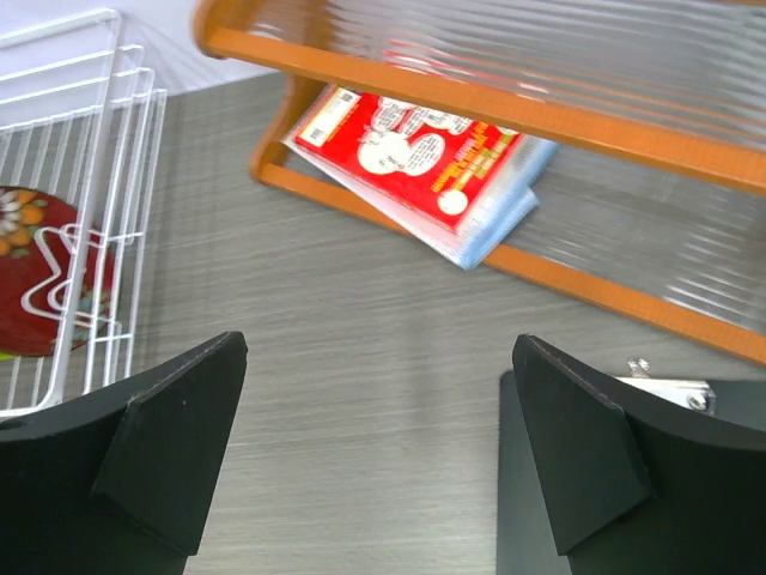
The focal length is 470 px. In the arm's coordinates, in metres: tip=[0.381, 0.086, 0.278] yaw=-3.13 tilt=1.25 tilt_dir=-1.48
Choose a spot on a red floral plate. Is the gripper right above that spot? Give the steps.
Red floral plate: at (28, 210)
Where the gripper would land: (453, 418)
Gap right in the picture ~ -0.371 m
Gap up in the picture ~ 0.179 m
Picture right, in the arm's axes = (cos(yaw), sin(yaw)) = (cos(-3.13), sin(-3.13)) = (-1.000, -0.012)
Picture up, in the arm's axes = (-sin(yaw), cos(yaw)) = (0.012, -1.000)
Move = gap right * picture right + gap up * picture up = -0.371 * (-1.000, -0.012) + 0.179 * (0.012, -1.000) = (0.373, -0.175) m
Goal = tip + move = (0.381, 0.086) + (0.373, -0.175) = (0.754, -0.089) m
Length of the move = sqrt(0.373**2 + (-0.175)**2) = 0.412 m
Lined up (within 0.02 m)? 0.412 >= 0.02, so no
